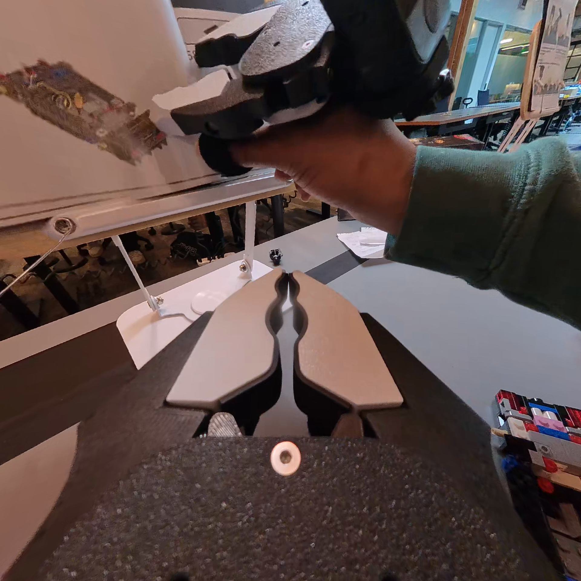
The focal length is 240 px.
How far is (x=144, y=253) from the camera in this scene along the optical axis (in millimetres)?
2169

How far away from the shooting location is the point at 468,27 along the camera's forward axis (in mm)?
3635

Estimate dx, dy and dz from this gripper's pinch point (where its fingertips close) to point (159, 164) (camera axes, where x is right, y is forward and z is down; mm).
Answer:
(-94, 34, -82)

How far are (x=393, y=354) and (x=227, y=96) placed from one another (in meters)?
0.144

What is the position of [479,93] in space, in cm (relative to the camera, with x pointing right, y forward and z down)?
(328.6, 423.8, -343.3)

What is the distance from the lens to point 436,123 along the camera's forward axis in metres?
2.489

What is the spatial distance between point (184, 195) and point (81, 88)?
0.263 ft

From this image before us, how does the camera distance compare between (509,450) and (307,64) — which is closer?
(307,64)

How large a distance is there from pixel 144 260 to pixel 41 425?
2.115 m

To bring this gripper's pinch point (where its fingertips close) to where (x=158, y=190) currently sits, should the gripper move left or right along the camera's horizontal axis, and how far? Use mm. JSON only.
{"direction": "left", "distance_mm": 98}

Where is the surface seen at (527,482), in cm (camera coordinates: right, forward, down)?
(14.2, 14.6, 11.5)

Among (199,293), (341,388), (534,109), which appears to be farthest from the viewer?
(534,109)

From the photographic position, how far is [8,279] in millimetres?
1895

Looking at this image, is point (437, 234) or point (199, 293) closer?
point (437, 234)

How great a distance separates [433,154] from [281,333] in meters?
0.219

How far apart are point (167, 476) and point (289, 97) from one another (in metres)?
0.140

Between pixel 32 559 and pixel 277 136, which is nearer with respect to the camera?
pixel 32 559

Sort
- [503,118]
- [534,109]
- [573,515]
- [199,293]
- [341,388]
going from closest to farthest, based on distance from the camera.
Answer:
[341,388] < [573,515] < [199,293] < [534,109] < [503,118]

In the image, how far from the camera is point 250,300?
0.101 m

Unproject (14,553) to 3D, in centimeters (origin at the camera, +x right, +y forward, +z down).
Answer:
(-17.3, 15.3, 16.5)

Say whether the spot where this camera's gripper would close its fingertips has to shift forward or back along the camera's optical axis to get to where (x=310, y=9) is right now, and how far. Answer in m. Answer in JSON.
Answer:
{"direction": "back", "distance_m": 0.030}

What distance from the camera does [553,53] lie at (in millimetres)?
746

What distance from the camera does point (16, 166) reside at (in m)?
0.148

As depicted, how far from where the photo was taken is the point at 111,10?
5.95 inches

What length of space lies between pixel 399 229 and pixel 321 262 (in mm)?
269

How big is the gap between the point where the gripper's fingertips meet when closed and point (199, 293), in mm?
249

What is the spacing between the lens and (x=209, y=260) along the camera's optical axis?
1599 mm
